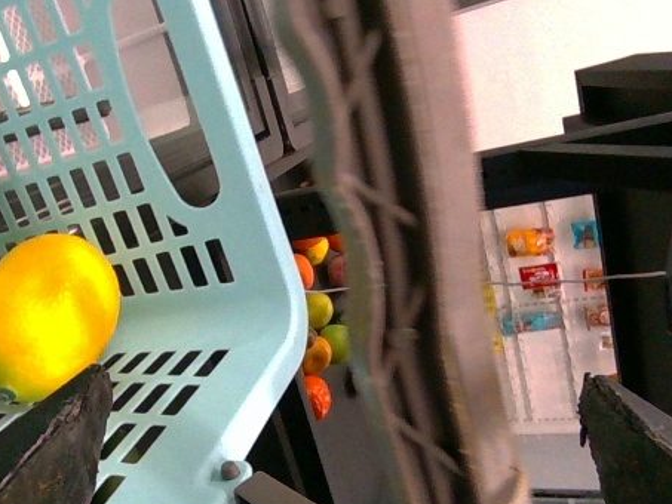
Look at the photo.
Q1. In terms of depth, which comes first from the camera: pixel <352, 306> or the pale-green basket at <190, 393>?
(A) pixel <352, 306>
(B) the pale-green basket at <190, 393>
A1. (A) pixel <352, 306>

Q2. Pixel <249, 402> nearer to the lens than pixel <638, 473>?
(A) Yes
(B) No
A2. (B) No

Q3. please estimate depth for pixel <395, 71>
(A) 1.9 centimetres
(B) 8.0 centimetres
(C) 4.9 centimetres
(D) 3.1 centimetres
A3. (B) 8.0 centimetres

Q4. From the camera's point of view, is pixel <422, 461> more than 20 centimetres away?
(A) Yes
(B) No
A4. (B) No

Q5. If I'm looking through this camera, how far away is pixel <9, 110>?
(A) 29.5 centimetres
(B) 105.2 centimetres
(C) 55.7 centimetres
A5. (A) 29.5 centimetres

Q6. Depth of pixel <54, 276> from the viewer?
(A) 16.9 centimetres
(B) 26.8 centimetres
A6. (B) 26.8 centimetres

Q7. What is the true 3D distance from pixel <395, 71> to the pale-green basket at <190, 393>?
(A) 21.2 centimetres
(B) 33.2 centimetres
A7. (A) 21.2 centimetres

